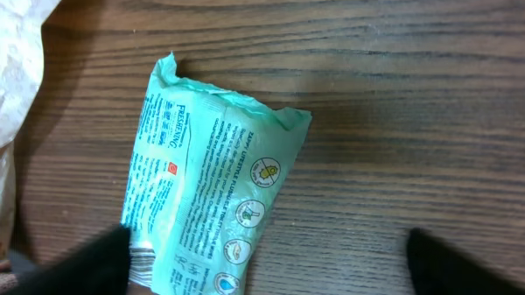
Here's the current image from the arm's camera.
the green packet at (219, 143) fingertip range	1.8 in
